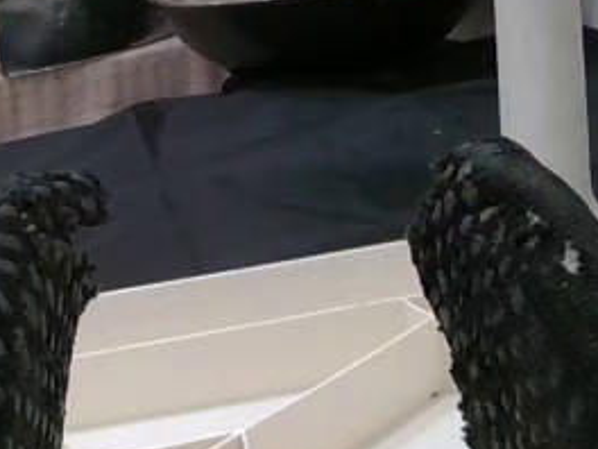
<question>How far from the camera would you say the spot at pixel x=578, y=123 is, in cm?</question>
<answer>The spot at pixel x=578, y=123 sits about 40.4 cm away.</answer>
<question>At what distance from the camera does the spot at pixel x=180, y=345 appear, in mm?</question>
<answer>The spot at pixel x=180, y=345 sits about 380 mm away.</answer>
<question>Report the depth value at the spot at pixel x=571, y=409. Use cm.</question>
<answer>The depth is 7.2 cm.</answer>
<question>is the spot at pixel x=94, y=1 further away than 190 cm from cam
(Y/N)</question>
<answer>N.</answer>
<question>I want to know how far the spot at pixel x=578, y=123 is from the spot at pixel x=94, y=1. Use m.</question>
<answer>Just about 0.739 m.</answer>
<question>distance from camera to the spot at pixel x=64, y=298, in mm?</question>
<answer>92 mm from the camera.</answer>
